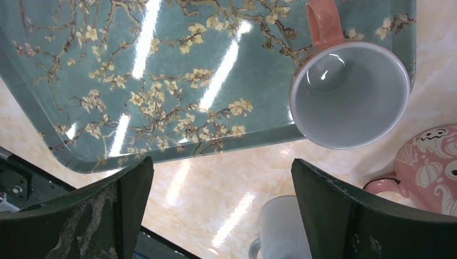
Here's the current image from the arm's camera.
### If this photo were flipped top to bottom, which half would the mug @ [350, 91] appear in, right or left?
right

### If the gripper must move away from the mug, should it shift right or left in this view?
left

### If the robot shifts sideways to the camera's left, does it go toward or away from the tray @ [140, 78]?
toward

